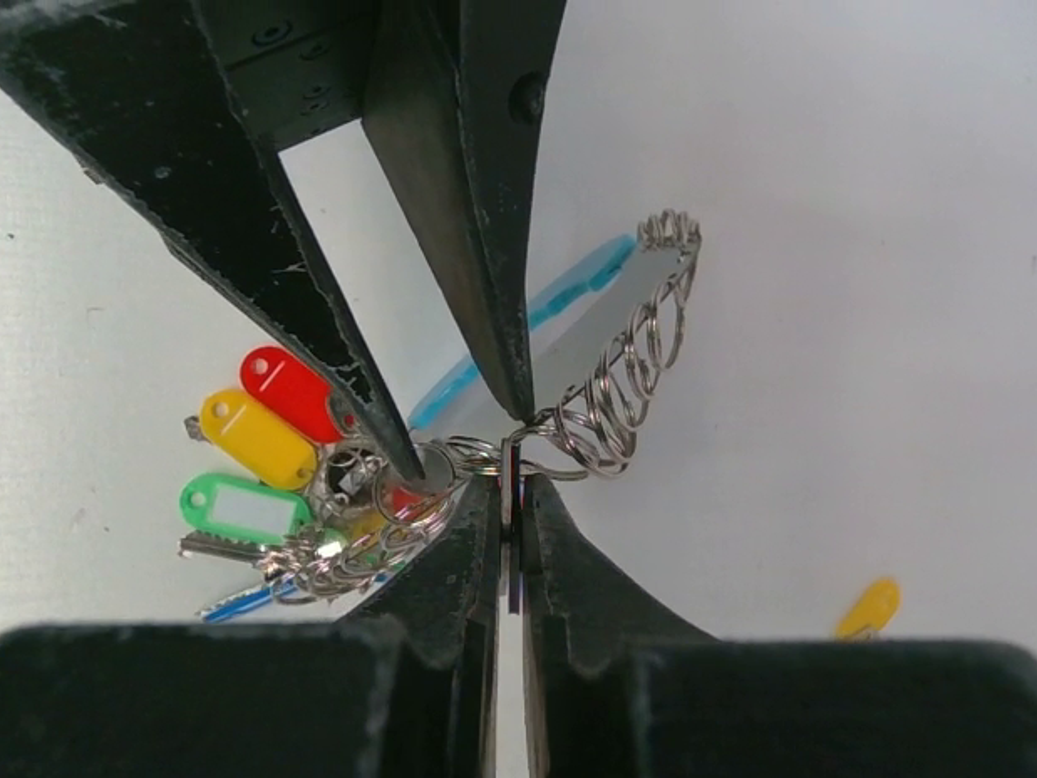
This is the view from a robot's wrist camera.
From what you can see, is the yellow-tagged key @ x=245, y=428 narrow enough to fit between fingers opened to 11 mm?
A: Yes
B: No
B
In camera-relative terms, what left/right, up/down and forward/back movement carries the yellow-tagged key @ x=245, y=428 to the position of the red key @ x=285, y=384?
14 mm to the right, 17 mm up, 4 mm forward
